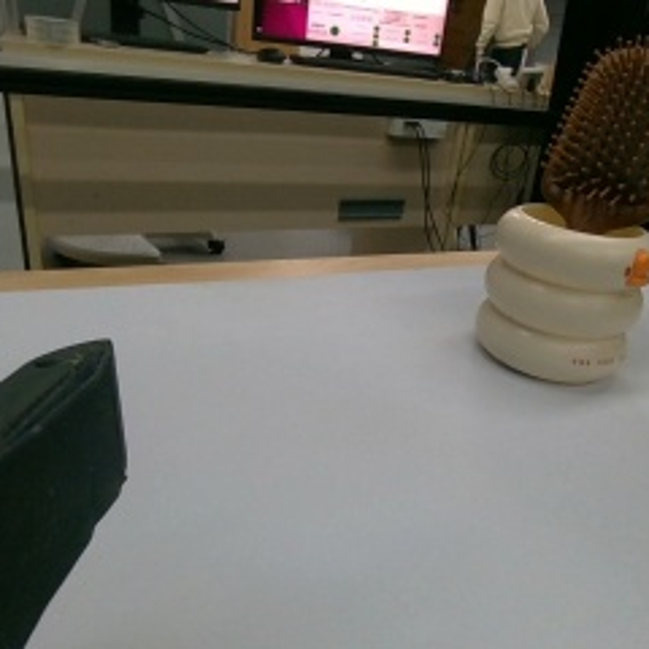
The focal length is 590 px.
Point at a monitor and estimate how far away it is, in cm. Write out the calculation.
Position in the image: (336, 33)
Edges: (252, 31), (442, 31)
Apparent size = 442 - 252 = 190 px
Physical size ≈ 58.8 cm
Distance from the camera = focal length × physical size / apparent size = 590 × 58.8 / 190 = 182.6 cm
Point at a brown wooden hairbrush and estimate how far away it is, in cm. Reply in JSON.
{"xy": [634, 114], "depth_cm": 37.1}
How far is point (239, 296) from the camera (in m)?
0.455
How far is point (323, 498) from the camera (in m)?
0.261
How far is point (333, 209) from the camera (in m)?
1.651
